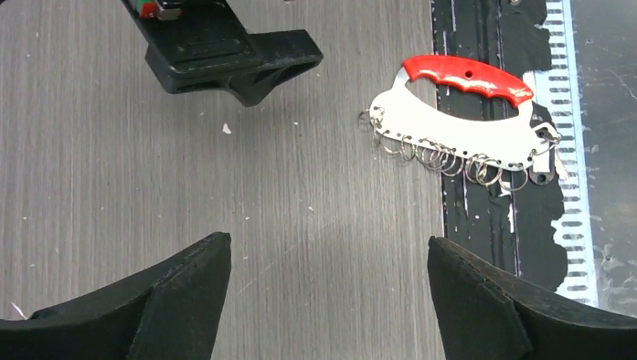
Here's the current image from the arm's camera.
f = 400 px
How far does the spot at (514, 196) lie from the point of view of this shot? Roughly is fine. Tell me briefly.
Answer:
Along the camera's viewing axis, the spot at (514, 196) is 34 cm out.
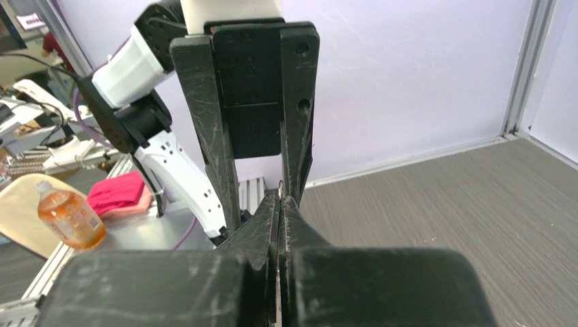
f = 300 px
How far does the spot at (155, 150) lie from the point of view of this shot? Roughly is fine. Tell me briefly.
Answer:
Along the camera's viewing axis, the spot at (155, 150) is 46 cm out.
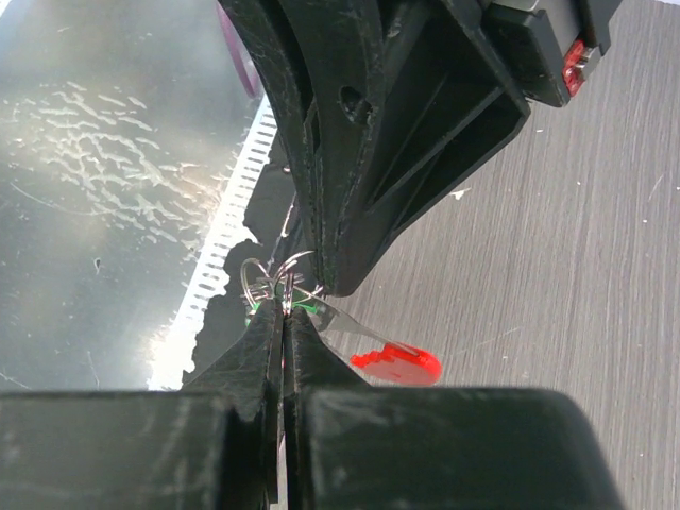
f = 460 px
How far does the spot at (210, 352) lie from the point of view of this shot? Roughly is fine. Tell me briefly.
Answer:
Along the camera's viewing axis, the spot at (210, 352) is 41 cm out.
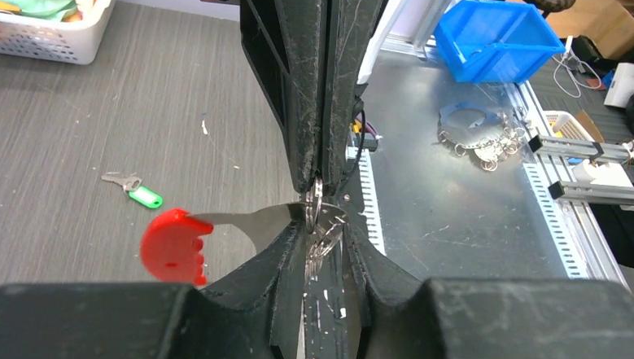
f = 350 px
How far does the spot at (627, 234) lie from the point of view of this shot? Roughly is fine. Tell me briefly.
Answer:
Along the camera's viewing axis, the spot at (627, 234) is 86 cm out.
